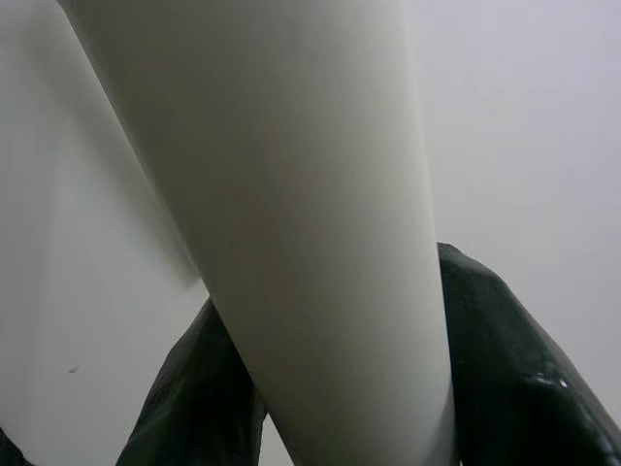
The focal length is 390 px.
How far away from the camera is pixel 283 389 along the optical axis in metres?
0.061

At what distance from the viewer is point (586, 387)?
0.189ft

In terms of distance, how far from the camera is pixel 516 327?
5.9cm

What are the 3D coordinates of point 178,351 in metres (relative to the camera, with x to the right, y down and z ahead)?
(-0.022, 0.021, 0.067)

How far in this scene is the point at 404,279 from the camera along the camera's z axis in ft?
0.182

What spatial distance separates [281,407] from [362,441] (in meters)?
0.014

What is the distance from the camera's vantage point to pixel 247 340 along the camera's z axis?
6.0 centimetres

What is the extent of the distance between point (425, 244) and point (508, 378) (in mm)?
22

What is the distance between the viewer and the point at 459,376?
0.062 metres

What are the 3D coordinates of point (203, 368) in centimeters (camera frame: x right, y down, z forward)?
(-1.6, 2.2, 6.0)

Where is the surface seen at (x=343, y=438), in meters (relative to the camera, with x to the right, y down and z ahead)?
(0.005, 0.032, 0.060)

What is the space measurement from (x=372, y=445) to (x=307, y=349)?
18 millimetres

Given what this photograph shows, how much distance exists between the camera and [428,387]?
0.194 feet

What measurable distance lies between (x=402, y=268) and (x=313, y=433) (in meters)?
0.030

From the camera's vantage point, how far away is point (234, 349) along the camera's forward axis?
2.45 inches

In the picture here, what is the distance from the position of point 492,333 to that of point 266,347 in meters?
0.033

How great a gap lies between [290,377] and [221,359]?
0.036 ft

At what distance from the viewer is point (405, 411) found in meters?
0.058
